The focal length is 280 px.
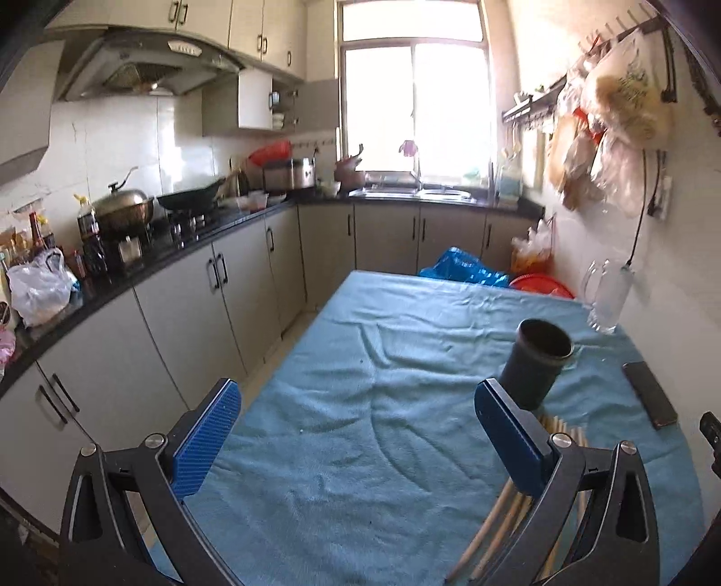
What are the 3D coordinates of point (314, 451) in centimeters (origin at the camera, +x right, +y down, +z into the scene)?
(-4.8, 16.6, 27.0)

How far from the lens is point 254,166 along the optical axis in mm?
1763

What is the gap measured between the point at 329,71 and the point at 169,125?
124.5cm

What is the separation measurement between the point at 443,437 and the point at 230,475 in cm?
24.4

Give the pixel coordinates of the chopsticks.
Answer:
(483,531)

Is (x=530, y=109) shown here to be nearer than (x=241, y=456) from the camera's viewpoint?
No

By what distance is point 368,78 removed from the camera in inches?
63.94

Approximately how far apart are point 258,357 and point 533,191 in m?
1.86

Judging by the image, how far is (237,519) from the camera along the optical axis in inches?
7.35

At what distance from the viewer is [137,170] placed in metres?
0.92

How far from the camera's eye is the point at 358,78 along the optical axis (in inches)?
64.66

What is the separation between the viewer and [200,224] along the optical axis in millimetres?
1074

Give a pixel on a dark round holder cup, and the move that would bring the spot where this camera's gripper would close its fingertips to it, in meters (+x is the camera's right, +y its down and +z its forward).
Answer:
(536,365), offset (0.206, 0.041, 0.138)

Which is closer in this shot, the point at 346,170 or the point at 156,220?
the point at 156,220

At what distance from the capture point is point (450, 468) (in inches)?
9.76

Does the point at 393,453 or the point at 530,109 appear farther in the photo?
the point at 530,109

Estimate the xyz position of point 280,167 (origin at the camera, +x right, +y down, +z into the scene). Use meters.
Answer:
(-0.461, -0.794, 1.475)

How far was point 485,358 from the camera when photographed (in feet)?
1.33

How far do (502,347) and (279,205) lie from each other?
1.32m
